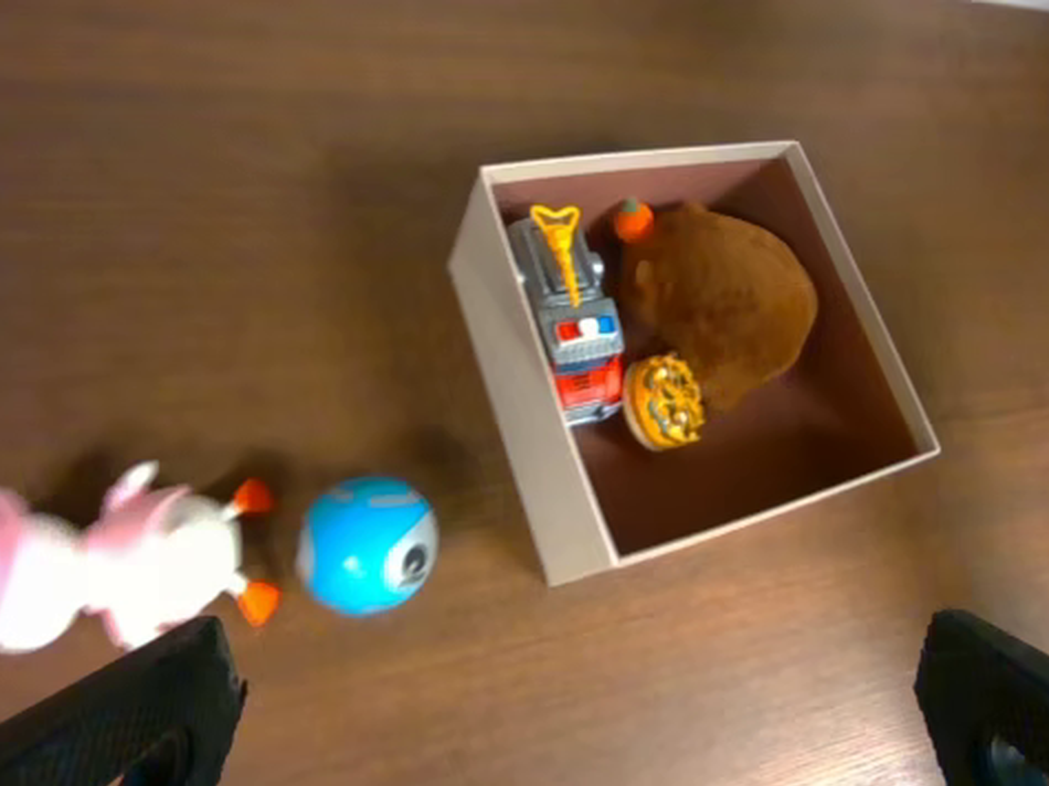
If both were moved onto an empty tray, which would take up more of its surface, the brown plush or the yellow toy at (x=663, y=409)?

the brown plush

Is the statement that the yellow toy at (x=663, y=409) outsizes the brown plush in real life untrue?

yes

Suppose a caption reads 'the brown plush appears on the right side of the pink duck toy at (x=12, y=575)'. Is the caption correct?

yes

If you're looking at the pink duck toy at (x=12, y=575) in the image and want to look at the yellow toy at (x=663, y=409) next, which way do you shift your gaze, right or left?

right

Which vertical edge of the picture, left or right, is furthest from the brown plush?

left

